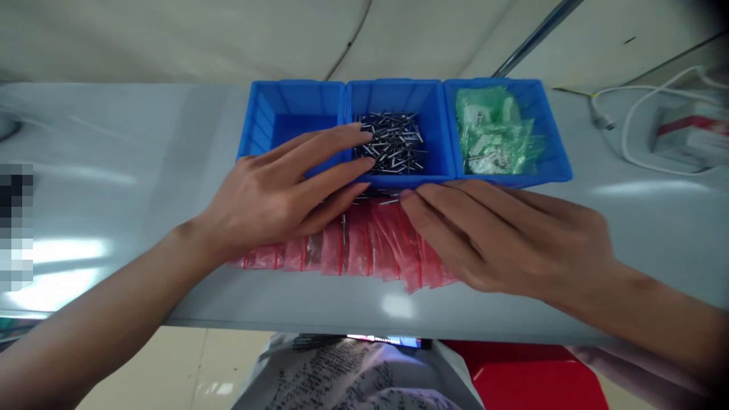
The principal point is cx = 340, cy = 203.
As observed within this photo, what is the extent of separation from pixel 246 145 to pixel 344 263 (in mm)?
173

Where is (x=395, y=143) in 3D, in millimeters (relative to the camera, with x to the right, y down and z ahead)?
(63, -91, 206)

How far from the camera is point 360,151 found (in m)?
0.21

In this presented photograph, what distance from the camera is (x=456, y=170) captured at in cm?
15.7

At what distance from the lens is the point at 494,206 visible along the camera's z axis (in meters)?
0.10

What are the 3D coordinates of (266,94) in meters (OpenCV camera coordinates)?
(-0.082, -0.160, 0.199)

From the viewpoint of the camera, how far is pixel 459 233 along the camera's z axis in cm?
10.5

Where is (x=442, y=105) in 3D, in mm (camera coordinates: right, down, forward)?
(100, -127, 176)

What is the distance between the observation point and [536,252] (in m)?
0.08

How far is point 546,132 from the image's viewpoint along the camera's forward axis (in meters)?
0.17

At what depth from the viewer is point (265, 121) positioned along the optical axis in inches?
8.07

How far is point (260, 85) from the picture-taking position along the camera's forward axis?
0.19 metres

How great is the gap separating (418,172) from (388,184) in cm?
7.4

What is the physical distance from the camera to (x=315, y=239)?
0.18 meters
